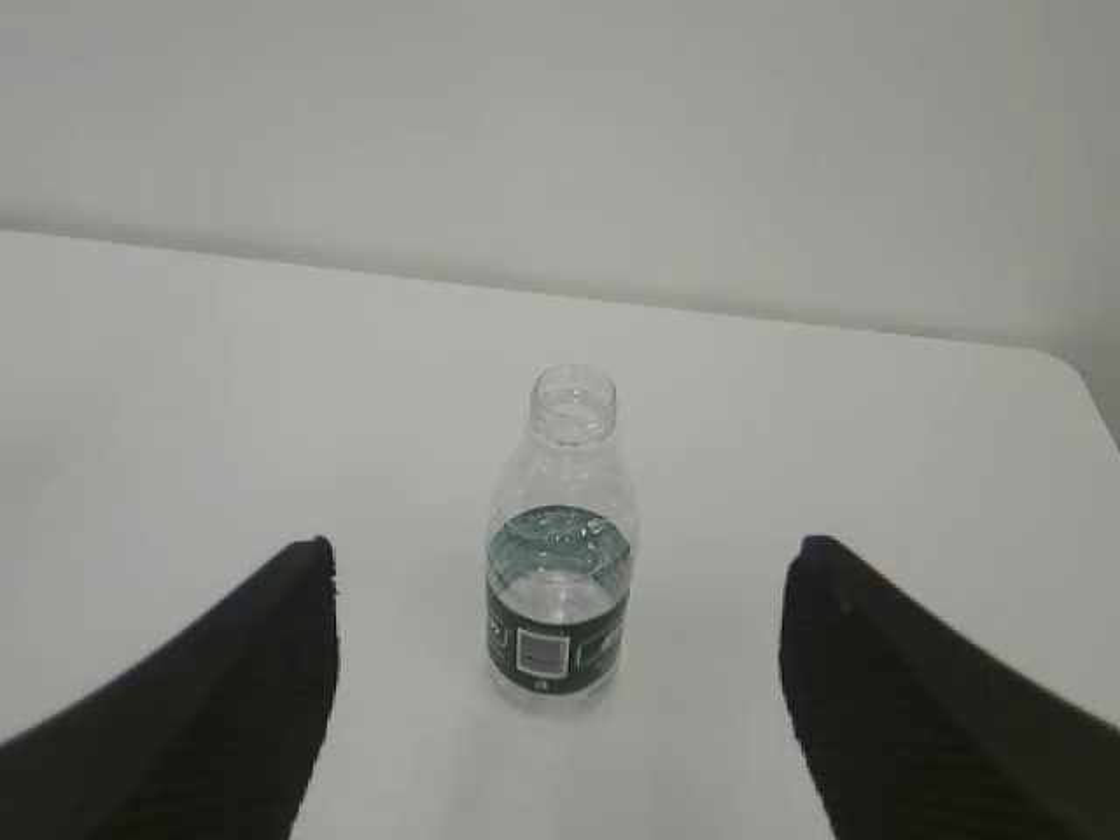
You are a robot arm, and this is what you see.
Operator: need width of the bottle
Robot: I'd say 58 mm.
Operator: From this vantage point, how far off is the bottle?
Robot: Around 317 mm.
